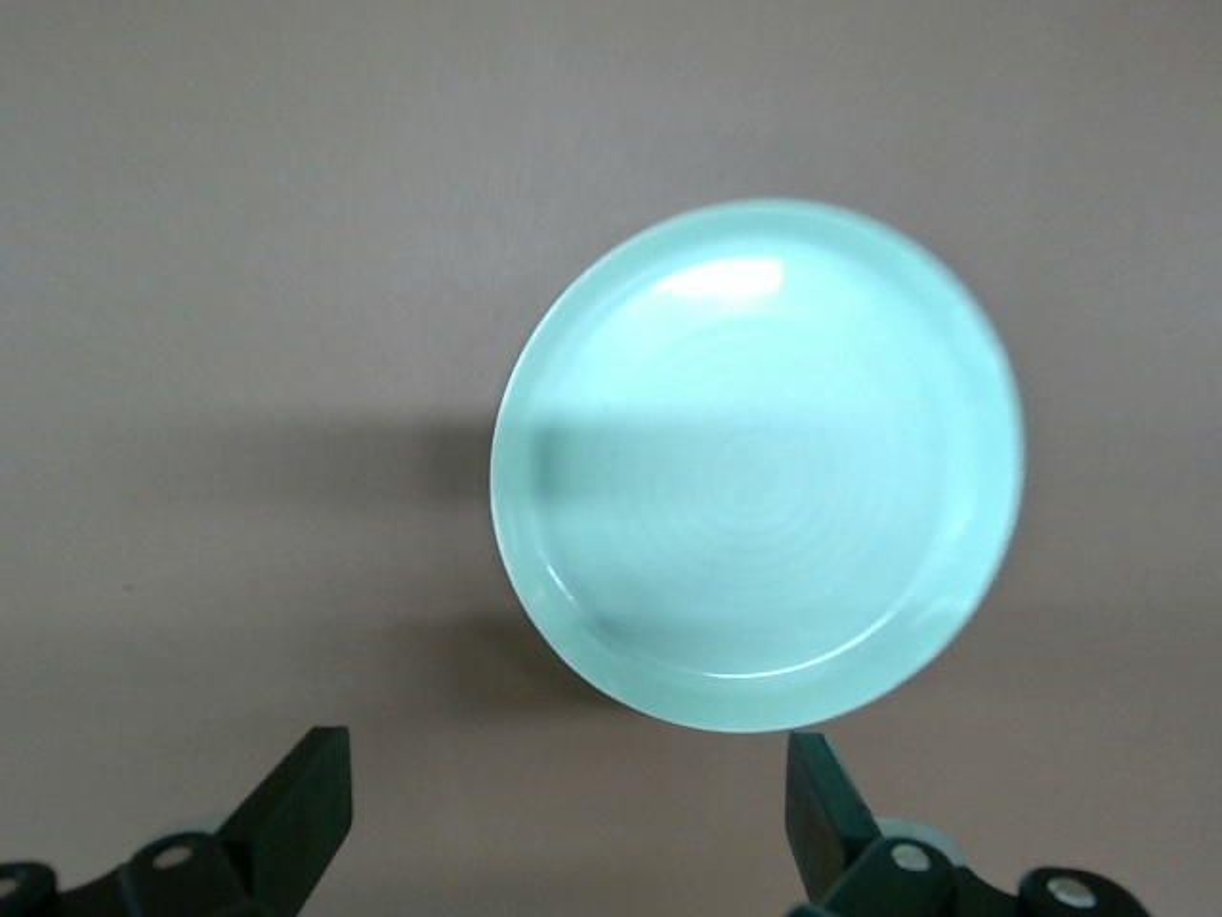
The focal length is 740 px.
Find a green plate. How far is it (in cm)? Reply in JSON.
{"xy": [757, 463], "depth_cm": 27.5}
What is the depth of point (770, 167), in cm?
25.8
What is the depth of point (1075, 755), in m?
0.31
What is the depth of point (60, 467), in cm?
25.6
